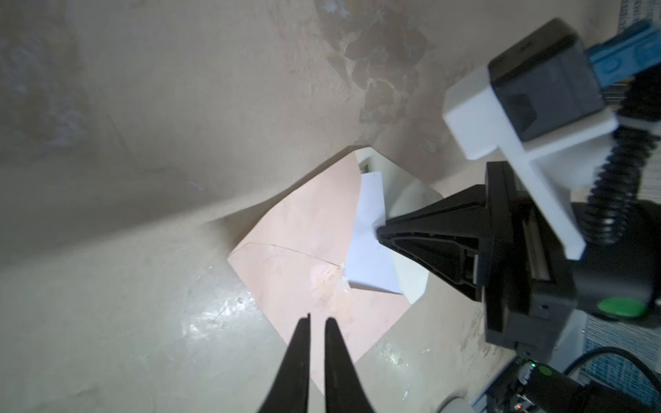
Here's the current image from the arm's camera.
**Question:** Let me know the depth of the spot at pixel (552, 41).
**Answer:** 8.0 cm.

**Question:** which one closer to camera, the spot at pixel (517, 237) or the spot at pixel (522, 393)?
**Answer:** The spot at pixel (517, 237).

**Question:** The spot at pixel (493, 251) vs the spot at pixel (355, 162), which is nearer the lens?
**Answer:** The spot at pixel (493, 251).

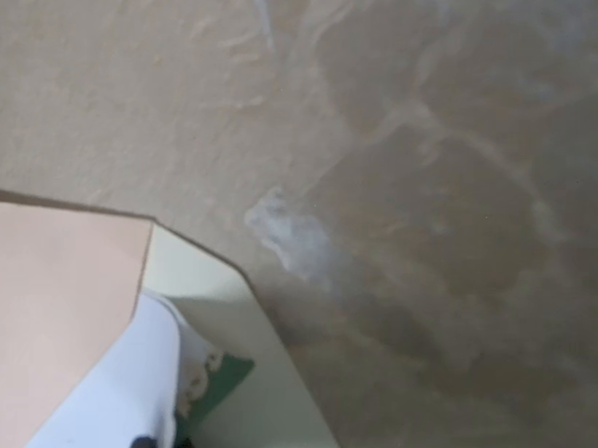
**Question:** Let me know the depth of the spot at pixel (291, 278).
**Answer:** 8.5 cm.

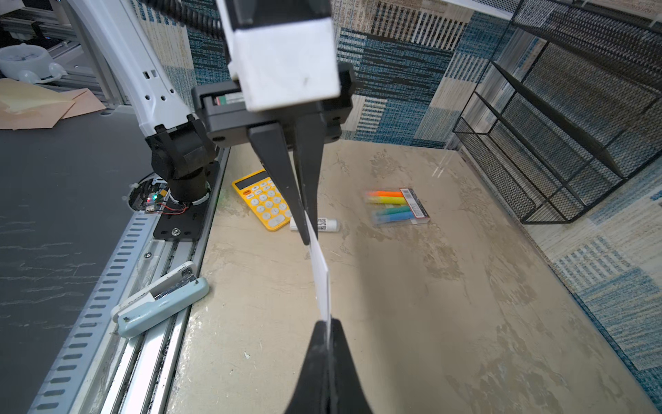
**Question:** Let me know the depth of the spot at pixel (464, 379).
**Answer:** 33.8 cm.

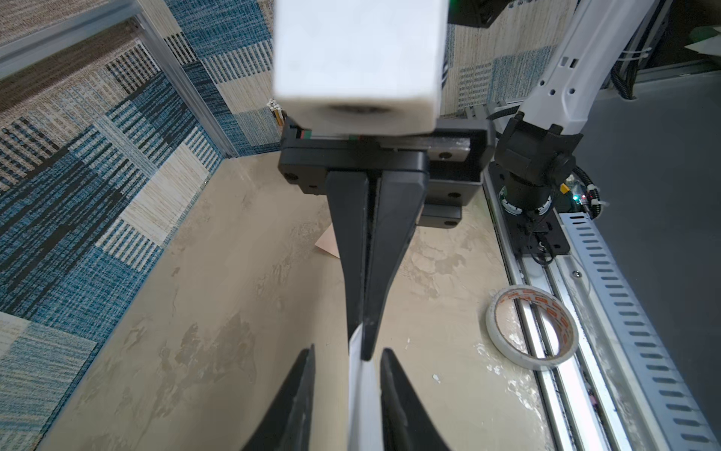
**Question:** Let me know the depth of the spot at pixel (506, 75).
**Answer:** 57.5 cm.

